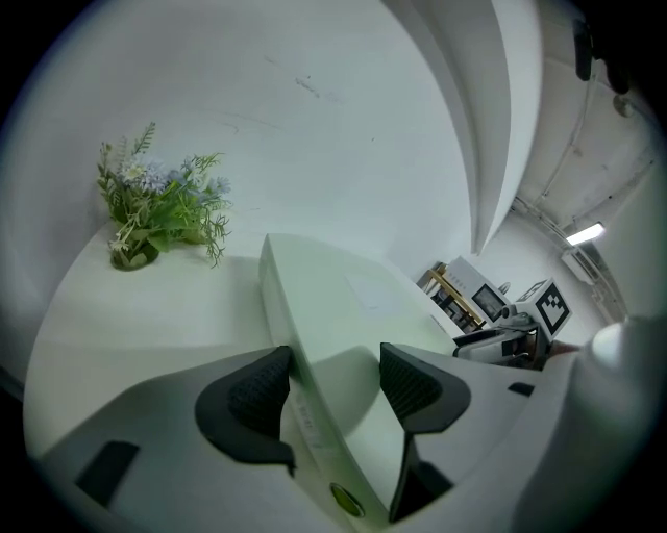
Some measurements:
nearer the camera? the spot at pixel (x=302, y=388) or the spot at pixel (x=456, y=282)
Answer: the spot at pixel (x=302, y=388)
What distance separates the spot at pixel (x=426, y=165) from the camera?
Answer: 0.420 meters
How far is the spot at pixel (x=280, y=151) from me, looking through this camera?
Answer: 0.223 meters
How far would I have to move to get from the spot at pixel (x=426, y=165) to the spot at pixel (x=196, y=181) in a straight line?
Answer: 0.597 meters
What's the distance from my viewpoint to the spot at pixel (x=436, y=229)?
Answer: 0.805 meters
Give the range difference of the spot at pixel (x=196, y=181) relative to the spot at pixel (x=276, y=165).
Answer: -0.097 meters
